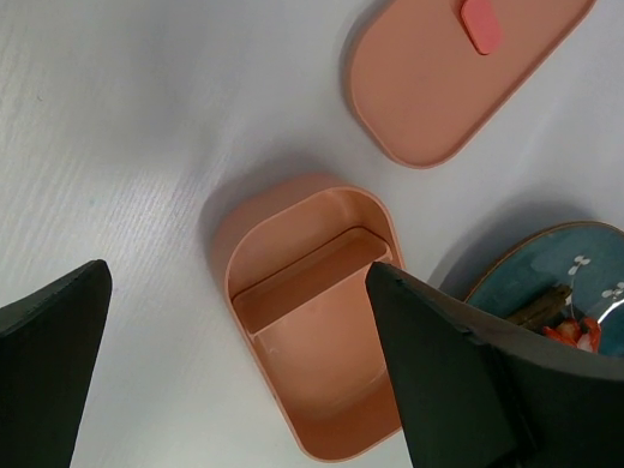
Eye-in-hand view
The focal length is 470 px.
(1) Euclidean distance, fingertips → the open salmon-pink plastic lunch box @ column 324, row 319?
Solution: The gap is 180 mm.
